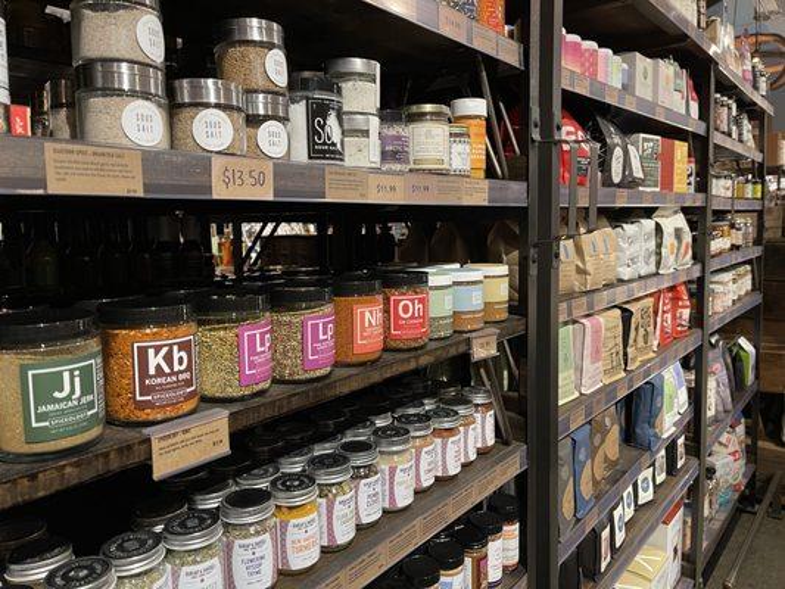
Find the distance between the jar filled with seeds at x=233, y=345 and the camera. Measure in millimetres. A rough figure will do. around 820 millimeters
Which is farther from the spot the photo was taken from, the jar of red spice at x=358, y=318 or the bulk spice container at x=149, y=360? the jar of red spice
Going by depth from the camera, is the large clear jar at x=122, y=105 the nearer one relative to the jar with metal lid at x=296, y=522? yes
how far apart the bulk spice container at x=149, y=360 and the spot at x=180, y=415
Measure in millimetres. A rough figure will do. around 57 millimeters
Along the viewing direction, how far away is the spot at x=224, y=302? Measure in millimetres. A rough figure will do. around 818 millimeters
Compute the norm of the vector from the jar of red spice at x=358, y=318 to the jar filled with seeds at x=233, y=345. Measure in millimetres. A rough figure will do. around 179 millimeters
